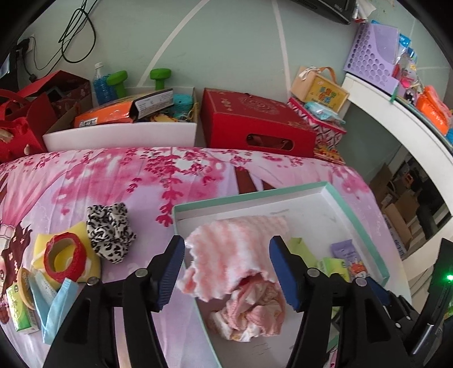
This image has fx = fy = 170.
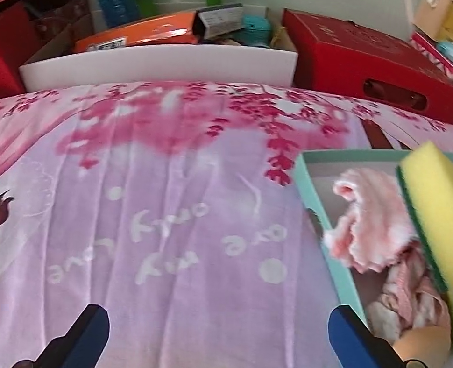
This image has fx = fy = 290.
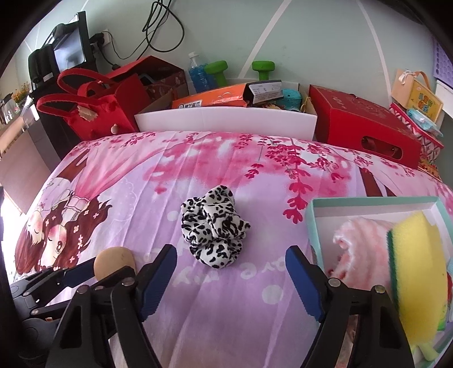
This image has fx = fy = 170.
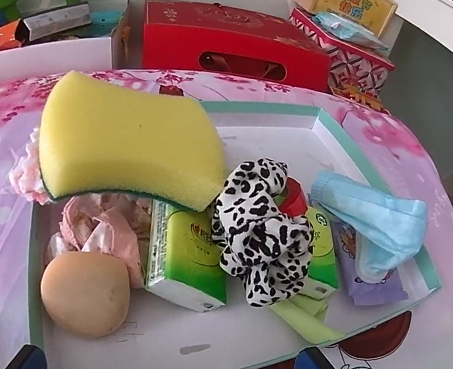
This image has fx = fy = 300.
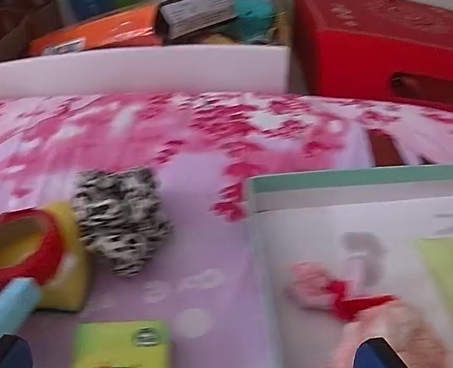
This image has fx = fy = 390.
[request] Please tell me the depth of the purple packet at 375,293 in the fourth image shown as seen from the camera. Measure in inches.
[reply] 7.3
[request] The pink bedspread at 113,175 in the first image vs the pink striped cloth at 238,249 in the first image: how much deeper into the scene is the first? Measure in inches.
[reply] 4.0
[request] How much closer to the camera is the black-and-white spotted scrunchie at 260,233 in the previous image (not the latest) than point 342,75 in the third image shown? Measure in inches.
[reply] 9.2
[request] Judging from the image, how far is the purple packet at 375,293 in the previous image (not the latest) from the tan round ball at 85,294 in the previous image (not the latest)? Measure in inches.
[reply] 7.5
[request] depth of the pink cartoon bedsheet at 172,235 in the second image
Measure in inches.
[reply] 7.7
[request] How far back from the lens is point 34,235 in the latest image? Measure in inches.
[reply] 8.0
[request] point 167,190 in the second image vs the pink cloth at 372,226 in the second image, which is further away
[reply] point 167,190 in the second image
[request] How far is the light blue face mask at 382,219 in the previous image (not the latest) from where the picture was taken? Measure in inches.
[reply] 6.9
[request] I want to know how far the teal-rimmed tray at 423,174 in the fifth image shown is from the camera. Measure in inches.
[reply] 10.3
